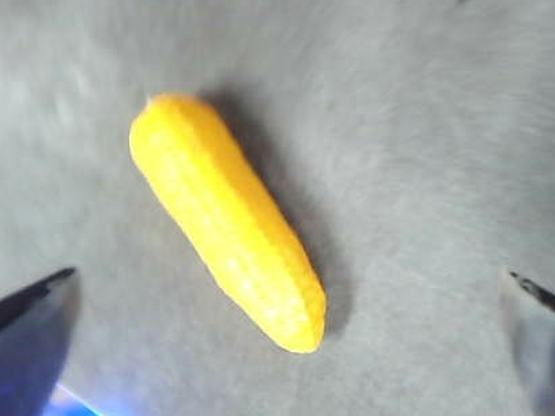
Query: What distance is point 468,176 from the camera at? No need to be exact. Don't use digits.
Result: twenty-six centimetres
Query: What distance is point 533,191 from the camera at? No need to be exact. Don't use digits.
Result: twenty-five centimetres
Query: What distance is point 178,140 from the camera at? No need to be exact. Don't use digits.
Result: twenty-seven centimetres
